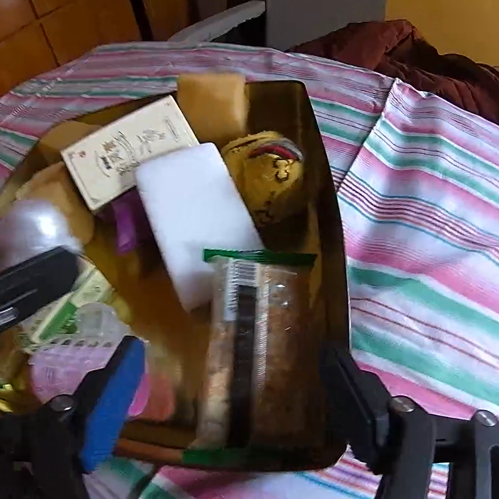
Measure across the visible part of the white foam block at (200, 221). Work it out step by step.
Physical size: about 5.6 cm
Edges: (156, 240), (243, 203)
Size in pixels = sqrt((243 - 156)^2 + (240 - 203)^2) = 95 px
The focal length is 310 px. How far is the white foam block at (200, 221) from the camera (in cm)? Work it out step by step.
Distance = focal length * physical size / size in pixels = 310 * 5.6 / 95 = 18.3 cm
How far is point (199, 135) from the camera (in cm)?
24.5
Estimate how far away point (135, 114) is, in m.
0.210
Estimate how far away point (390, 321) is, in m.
0.167
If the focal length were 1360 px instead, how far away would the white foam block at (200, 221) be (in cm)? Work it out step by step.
Distance = focal length * physical size / size in pixels = 1360 * 5.6 / 95 = 80.2 cm
